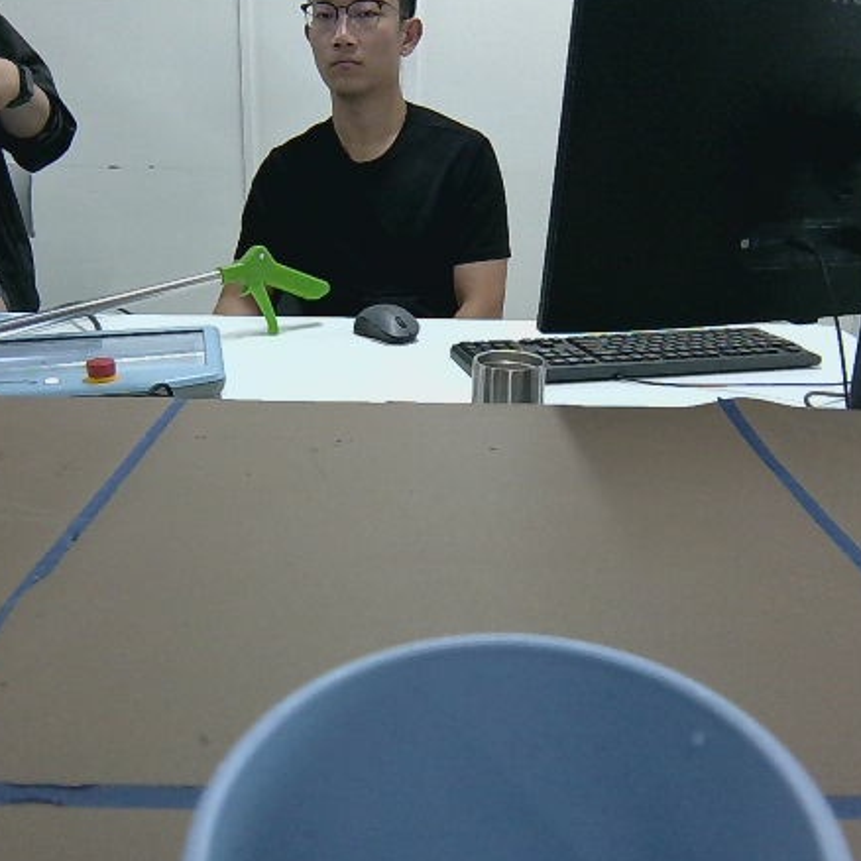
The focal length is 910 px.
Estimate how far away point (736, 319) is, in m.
0.774
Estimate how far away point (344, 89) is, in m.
1.518
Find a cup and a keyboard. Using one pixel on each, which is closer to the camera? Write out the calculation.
Cup: pixel (506, 376), depth ≈ 69.6 cm
Keyboard: pixel (673, 352), depth ≈ 113.0 cm
Compare the depths: 69.6 < 113.0
Closer: cup
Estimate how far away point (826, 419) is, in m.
0.652
